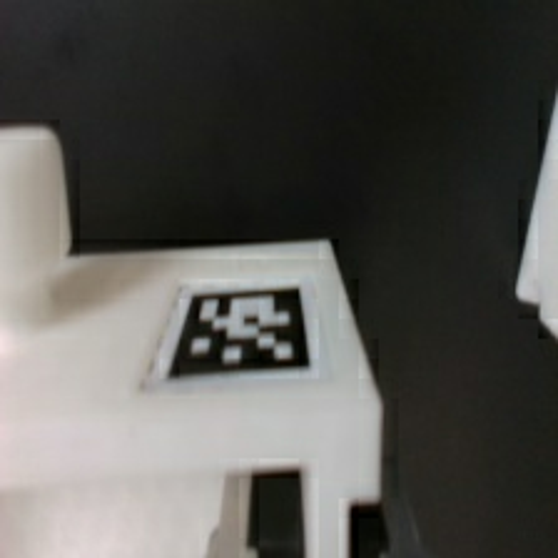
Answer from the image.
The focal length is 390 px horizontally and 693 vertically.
What's nearer the camera in this picture, the surface at column 397, row 53 or the surface at column 464, row 501? Answer in a sentence.
The closer one is the surface at column 397, row 53.
what's the real distance the surface at column 118, row 26 to the surface at column 397, row 53
(in mm) Answer in a sentence.
It comes to 67 mm.
Range to the surface at column 98, row 208 (mm)? Tell me briefly.
Maybe 101 mm.
What's the z-distance of the surface at column 359, row 78 from the camera (mm)? Answer in a sentence.
That's 96 mm.
From the camera, how far is the surface at column 496, row 148 (mm)? Answer in a sentence.
That's 100 mm.
Range to the surface at column 118, row 26 (mm)? Tell me briefly.
Somewhere near 93 mm.
Estimate the camera's range to the surface at column 205, row 168. (in mm) Tell me briefly.
99 mm.
